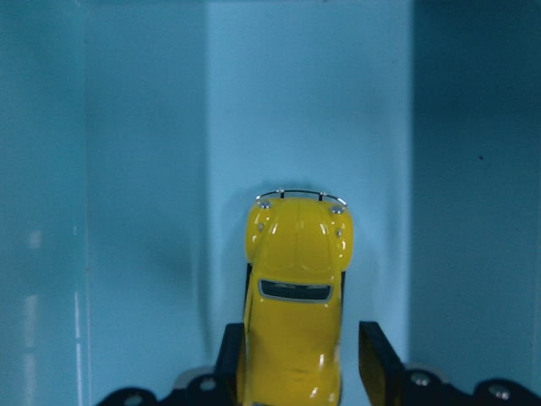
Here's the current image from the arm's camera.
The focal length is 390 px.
To aim at the car at (x=296, y=288), where should the TCP go, across and up or down?
[A] 0.003 metres left and 0.026 metres up
[B] 0.003 metres left and 0.026 metres down
[A] 0.003 metres left and 0.026 metres up
